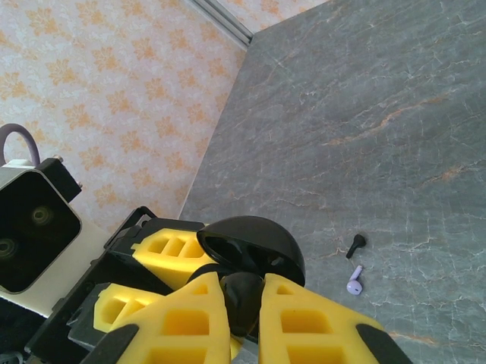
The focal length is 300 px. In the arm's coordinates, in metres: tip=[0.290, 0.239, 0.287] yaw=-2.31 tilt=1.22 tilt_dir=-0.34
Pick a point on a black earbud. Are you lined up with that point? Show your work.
Black earbud: pixel (244, 297)
Where the gripper would land if lowered vertically: (484, 345)
Error right in the picture ≈ 0.009 m (as if seen from straight overhead; perspective puts the point's pixel left of the landing spot)
Error up in the picture ≈ -0.005 m (as if seen from straight overhead; perspective puts the point's pixel above the landing spot)
Picture right, in the arm's axes = (cos(yaw), sin(yaw)) = (cos(-2.31), sin(-2.31)) = (-0.674, -0.739)
Picture up, in the arm's axes = (-sin(yaw), cos(yaw)) = (0.739, -0.674)
Move = error right × picture right + error up × picture up = 0.009 × (-0.674, -0.739) + (-0.005) × (0.739, -0.674) = (-0.010, -0.003) m
Target = tip + move = (0.290, 0.239) + (-0.010, -0.003) = (0.280, 0.236) m
Distance to move = √((-0.010)² + (-0.003)²) = 0.010 m
Lined up (within 0.02 m)? 0.010 < 0.02, so yes
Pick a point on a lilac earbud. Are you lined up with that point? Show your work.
Lilac earbud: pixel (355, 281)
Where the gripper would land if lowered vertically: (484, 345)
Error right in the picture ≈ -0.097 m
Error up in the picture ≈ 0.070 m
Picture right, in the arm's axes = (cos(yaw), sin(yaw)) = (cos(-2.31), sin(-2.31)) = (-0.674, -0.739)
Picture up, in the arm's axes = (-sin(yaw), cos(yaw)) = (0.739, -0.674)
Move = error right × picture right + error up × picture up = -0.097 × (-0.674, -0.739) + 0.070 × (0.739, -0.674) = (0.117, 0.025) m
Target = tip + move = (0.290, 0.239) + (0.117, 0.025) = (0.407, 0.264) m
Distance to move = √(0.117² + 0.025²) = 0.120 m
Lined up (within 0.02 m)? 0.120 ≥ 0.02, so no
